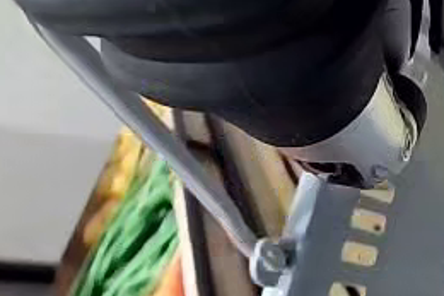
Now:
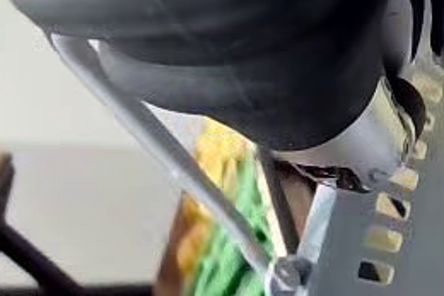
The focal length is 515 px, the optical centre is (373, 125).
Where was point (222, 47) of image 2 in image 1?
on the gripper
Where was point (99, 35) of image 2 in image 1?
on the gripper
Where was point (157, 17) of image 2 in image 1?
on the gripper
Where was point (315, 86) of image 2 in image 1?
on the gripper
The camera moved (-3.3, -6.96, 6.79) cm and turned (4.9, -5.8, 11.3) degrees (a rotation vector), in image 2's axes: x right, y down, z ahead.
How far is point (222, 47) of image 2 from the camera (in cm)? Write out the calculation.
Match in image 1: it moves with the camera, so can't triangulate
Depth ≈ 5.8 cm
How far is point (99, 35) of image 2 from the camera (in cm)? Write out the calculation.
Match in image 1: it moves with the camera, so can't triangulate
Depth ≈ 5.8 cm
